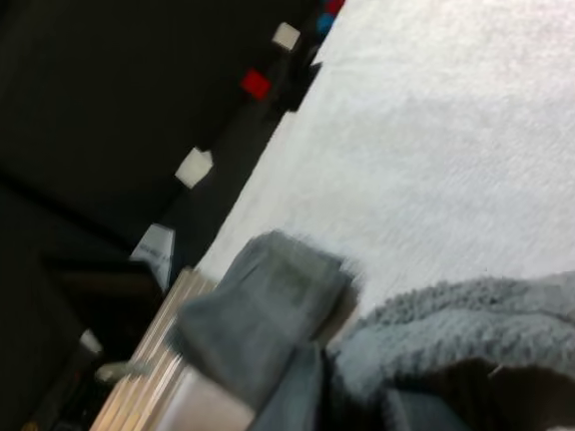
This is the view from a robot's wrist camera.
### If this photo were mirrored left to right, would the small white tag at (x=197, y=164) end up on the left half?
No

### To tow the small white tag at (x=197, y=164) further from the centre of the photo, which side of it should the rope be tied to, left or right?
Left

